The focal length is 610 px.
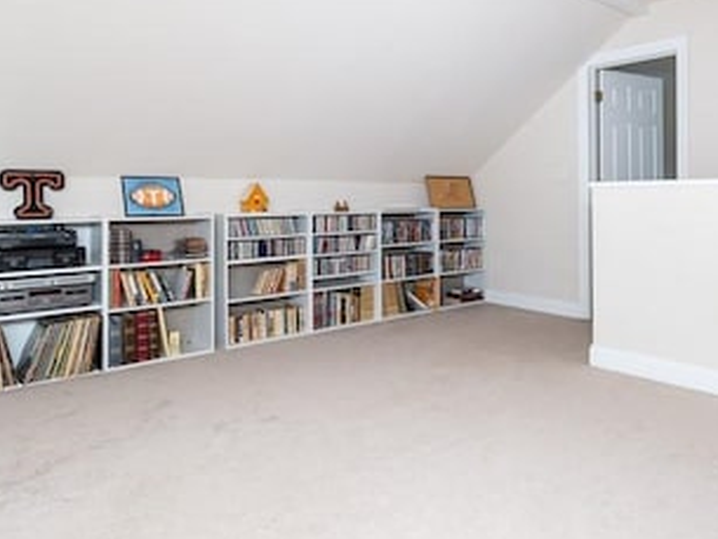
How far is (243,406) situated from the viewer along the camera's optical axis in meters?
3.15

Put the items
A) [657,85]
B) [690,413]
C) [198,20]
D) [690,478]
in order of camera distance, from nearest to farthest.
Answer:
[690,478] < [690,413] < [198,20] < [657,85]

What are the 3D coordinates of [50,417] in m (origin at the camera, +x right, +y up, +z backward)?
(-1.34, -0.63, -3.17)

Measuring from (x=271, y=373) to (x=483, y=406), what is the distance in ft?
4.35

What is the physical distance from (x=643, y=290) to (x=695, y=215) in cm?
51

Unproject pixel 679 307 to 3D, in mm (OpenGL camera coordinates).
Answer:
(1682, -200, -2980)

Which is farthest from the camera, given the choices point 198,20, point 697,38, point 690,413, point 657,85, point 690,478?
point 657,85

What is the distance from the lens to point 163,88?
3544 mm

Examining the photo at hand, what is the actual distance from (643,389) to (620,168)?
2376 mm

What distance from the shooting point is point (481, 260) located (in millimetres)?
5702

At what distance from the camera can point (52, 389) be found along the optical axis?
3658 millimetres

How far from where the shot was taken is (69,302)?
3859 millimetres

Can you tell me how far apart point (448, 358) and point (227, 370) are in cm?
129

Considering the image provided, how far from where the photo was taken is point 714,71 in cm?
371

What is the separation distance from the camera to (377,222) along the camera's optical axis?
498 centimetres

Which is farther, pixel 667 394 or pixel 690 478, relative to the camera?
pixel 667 394

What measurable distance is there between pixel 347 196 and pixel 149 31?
232 cm

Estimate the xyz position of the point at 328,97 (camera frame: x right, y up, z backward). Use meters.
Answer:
(-0.18, 1.15, -4.01)

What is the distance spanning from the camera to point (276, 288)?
15.2 feet

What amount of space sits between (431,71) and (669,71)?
102 inches

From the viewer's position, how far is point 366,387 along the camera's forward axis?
3.30m

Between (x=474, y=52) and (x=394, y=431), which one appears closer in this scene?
(x=394, y=431)

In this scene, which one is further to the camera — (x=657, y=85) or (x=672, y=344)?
(x=657, y=85)
